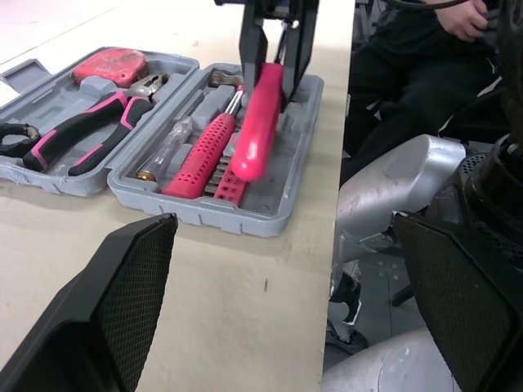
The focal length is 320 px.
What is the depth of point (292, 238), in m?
0.195
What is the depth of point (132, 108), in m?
0.267
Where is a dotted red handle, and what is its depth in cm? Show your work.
Pixel: (199, 156)
Edge pixels: (191, 149), (216, 167)
Size in pixels = √((216 - 191)² + (167 - 149)²) = 31 px
True size ≈ 2.3 cm
Depth = focal length × true size / size in pixels = 320 × 2.3 / 31 = 23.7 cm
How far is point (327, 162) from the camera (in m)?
0.245
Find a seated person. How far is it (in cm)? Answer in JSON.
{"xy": [458, 25], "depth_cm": 73.3}
